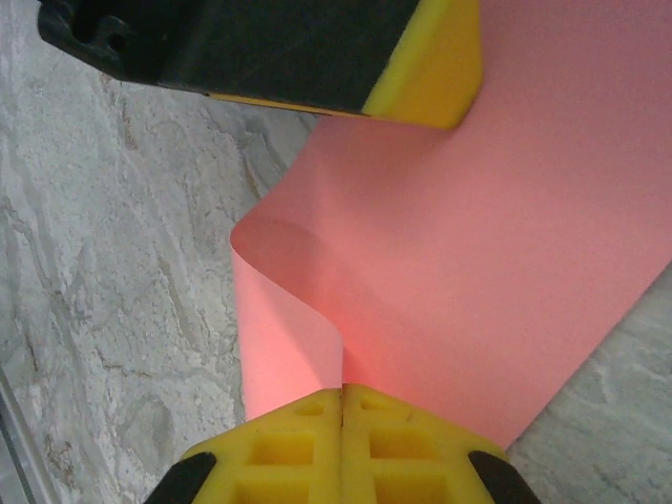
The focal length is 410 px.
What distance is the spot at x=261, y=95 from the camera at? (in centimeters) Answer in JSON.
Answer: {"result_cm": 7.1}
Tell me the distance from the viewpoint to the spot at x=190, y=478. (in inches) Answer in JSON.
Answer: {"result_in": 2.3}
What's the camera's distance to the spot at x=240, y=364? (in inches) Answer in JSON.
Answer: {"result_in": 5.5}
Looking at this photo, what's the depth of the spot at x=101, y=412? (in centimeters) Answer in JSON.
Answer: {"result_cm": 18.5}
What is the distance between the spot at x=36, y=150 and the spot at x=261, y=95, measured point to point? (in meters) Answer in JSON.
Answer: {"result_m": 0.268}
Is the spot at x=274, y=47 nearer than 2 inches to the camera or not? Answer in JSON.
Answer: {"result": false}
